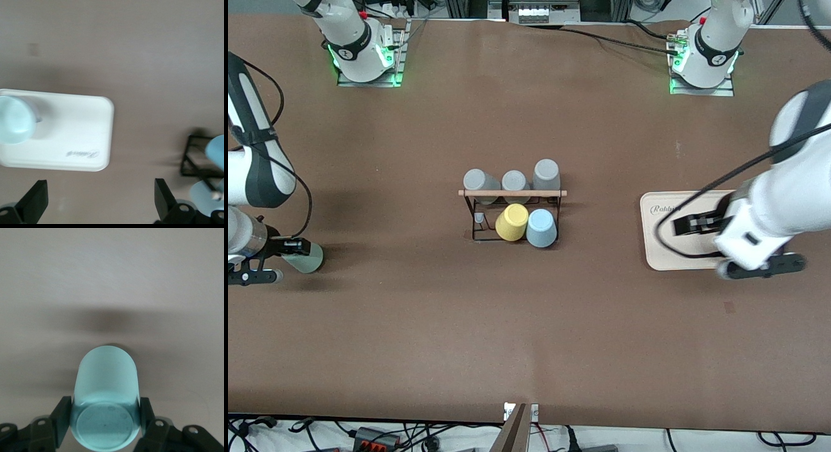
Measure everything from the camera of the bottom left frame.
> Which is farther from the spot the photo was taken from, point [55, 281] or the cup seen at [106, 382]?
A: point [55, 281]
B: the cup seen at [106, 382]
A
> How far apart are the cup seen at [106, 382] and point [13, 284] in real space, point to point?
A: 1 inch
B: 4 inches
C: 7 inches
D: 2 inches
C
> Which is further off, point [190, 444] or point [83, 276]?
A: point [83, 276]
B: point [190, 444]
A
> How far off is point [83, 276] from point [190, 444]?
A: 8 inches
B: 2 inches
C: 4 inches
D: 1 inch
A
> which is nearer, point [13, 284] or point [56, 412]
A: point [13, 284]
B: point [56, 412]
B
